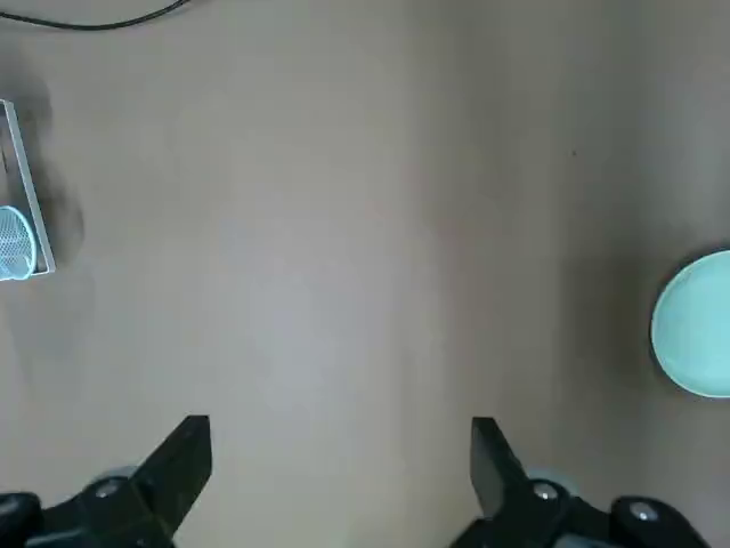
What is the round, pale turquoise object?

It looks like a shallow plate or dish.

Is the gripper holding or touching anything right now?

No, the gripper's jaws are open with nothing between them.

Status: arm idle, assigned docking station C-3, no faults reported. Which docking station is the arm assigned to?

The arm is assigned to docking station C-3.

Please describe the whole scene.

The camera looks down on a smooth, plain greyish-beige surface that is mostly empty. A pale turquoise dish is on the right, a light-coloured rack with a mesh cup is partly in view on the left, and a dark cable runs across the top left corner. Two black gripper jaws reach in from the bottom.

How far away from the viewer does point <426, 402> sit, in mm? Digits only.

629

